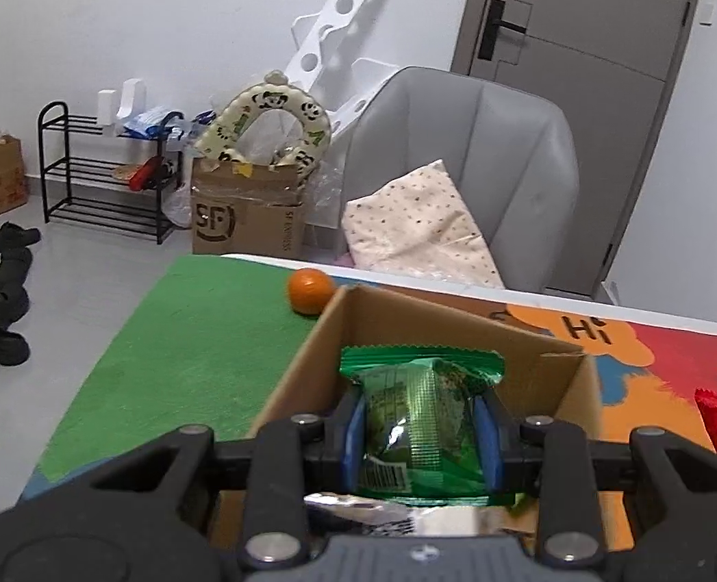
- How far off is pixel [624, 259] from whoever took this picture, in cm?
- 191.5 cm
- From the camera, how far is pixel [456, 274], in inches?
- 39.0 in
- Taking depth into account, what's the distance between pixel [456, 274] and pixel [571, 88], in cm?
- 118.8 cm
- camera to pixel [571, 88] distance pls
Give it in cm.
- 170.6 cm
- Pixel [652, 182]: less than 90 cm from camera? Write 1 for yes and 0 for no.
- 0
